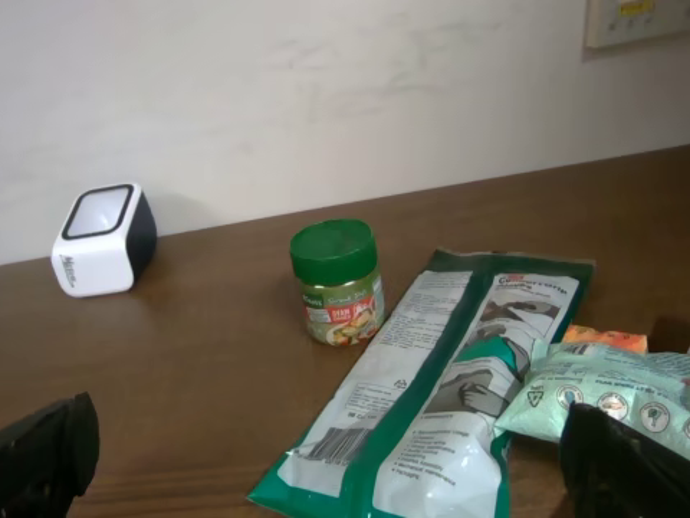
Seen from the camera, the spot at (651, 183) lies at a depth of 54.9cm.
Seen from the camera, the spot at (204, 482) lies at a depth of 28.4cm.
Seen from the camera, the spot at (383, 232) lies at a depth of 54.0cm.
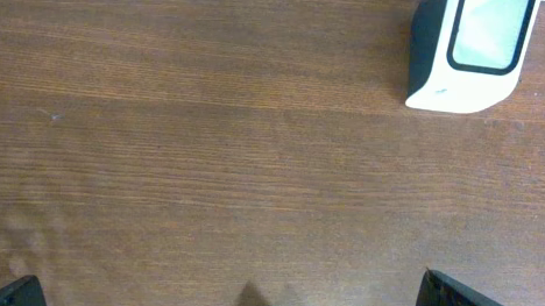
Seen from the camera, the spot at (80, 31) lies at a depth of 36.9cm.
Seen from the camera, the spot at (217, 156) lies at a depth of 38.5cm.
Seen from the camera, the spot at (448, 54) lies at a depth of 37.4cm.
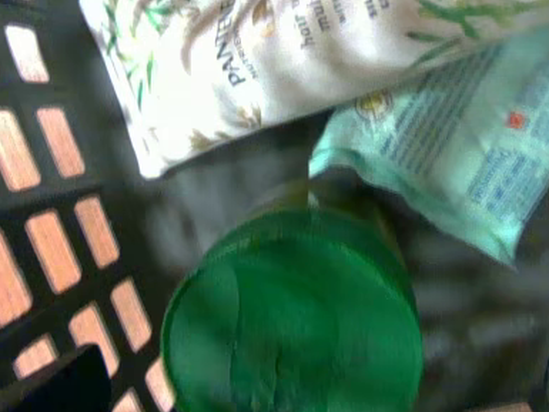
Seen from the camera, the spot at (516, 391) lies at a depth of 19.9cm.
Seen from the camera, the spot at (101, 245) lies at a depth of 19.2cm.
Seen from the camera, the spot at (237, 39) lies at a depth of 15.1cm.
